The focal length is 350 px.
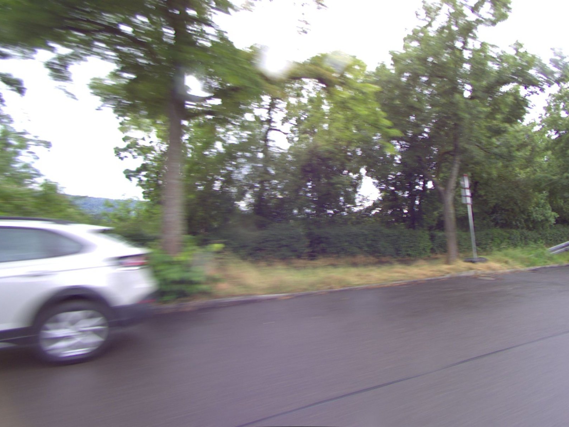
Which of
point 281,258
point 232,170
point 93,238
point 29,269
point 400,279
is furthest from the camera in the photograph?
point 281,258

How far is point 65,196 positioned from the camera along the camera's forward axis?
13.1 metres

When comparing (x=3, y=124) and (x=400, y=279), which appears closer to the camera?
(x=400, y=279)

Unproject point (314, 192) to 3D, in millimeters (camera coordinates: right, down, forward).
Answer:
(1184, -774, 13556)

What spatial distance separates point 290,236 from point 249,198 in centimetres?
229

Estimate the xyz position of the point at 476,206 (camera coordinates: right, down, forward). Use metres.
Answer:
(9.68, -0.32, 17.18)

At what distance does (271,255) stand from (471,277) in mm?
6158

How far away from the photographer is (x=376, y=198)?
15337mm

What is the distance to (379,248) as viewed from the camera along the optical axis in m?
14.0

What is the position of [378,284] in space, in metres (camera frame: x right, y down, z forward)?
(2.26, 1.62, 8.28)

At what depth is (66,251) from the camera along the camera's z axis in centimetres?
388

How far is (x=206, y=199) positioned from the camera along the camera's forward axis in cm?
1109

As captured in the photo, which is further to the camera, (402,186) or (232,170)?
(402,186)

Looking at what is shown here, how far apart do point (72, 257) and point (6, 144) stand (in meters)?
12.3

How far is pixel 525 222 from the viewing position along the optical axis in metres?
20.7

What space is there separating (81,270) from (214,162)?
24.6ft

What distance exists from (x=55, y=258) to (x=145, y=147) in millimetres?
17156

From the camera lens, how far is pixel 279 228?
12.2 metres

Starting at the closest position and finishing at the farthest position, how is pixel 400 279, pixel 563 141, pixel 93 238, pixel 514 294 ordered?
pixel 93 238 < pixel 514 294 < pixel 400 279 < pixel 563 141

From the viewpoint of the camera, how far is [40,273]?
12.0 feet

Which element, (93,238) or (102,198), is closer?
(93,238)

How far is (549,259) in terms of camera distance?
41.1ft

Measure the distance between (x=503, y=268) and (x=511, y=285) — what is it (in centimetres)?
308
